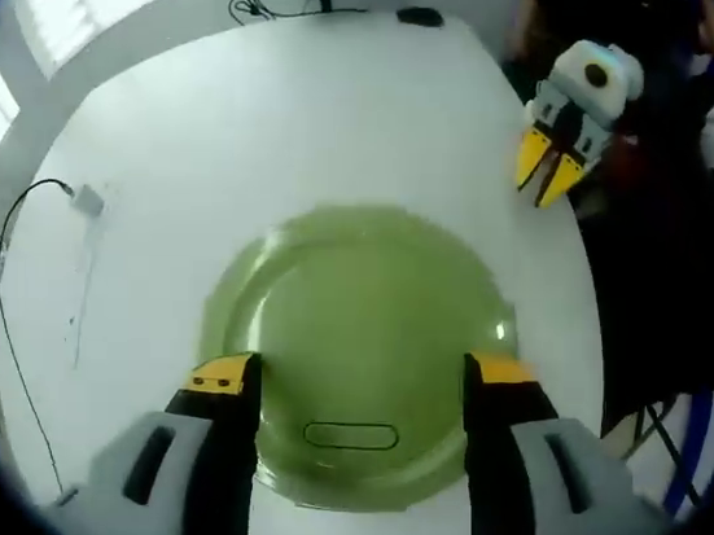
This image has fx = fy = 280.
whats closer to the camera the white table at pixel (267,114) or the round green lid at pixel (355,346)
Answer in a sentence. Comparing the white table at pixel (267,114) and the round green lid at pixel (355,346), the smaller distance from the camera belongs to the round green lid.
Find the depth of the point at (307,459). Measure in millimeters. Answer in a sentence. The estimated depth of the point at (307,459) from the camera is 111mm.
What's the camera's distance to the point at (306,26), in millimeters? Answer in a sentence. The estimated depth of the point at (306,26) from the camera is 391mm.
What's the distance between the white table at pixel (267,114) and the point at (307,459), in millimeters? Answer in a sentence. As the crow flies, the white table at pixel (267,114) to the point at (307,459) is 339mm.
How far away from the viewer does the point at (179,185) sit, in millimeters? Answer in a sentence. The range from the camera to the point at (179,185) is 251mm.
